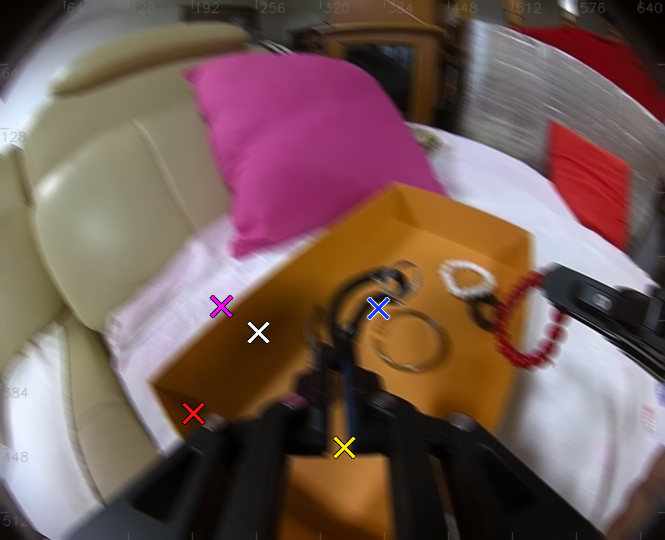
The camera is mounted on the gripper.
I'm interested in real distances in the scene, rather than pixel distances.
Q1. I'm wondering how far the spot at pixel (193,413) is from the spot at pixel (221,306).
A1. Going straight from the spot at pixel (221,306) to the spot at pixel (193,413) covers 12.7 cm.

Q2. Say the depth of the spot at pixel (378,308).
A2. From the viewpoint of this photo, the spot at pixel (378,308) is 24.5 cm away.

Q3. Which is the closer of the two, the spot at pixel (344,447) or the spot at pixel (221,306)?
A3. Of the two, the spot at pixel (344,447) and the spot at pixel (221,306), the one nearest the camera is the spot at pixel (344,447).

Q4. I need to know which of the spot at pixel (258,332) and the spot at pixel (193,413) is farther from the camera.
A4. Between the spot at pixel (258,332) and the spot at pixel (193,413), the greater distance from the camera belongs to the spot at pixel (258,332).

